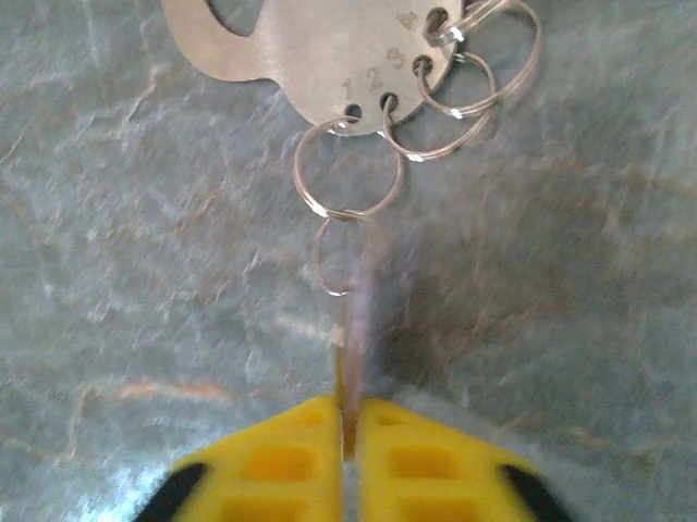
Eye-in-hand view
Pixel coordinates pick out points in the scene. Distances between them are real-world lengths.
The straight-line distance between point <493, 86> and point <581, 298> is 44 millimeters.
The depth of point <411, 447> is 70 millimeters.
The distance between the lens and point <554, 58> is 75 millimeters.
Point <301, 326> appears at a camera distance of 112 millimeters.
